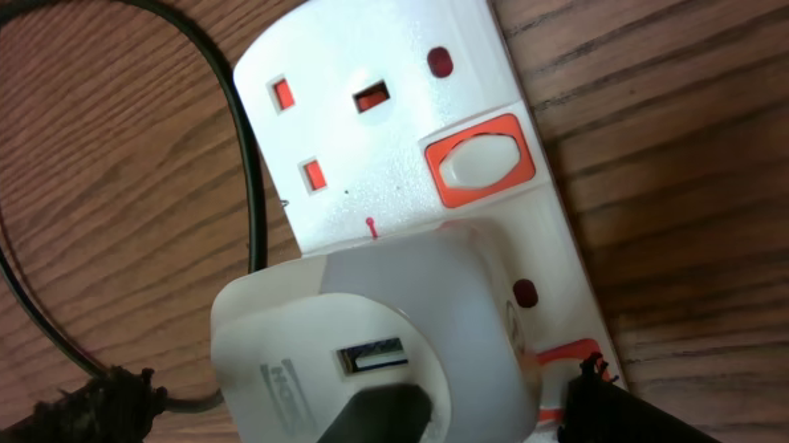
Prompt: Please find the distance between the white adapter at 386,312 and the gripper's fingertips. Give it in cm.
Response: Approx. 3.1 centimeters

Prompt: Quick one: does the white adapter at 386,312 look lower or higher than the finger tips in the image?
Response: Higher

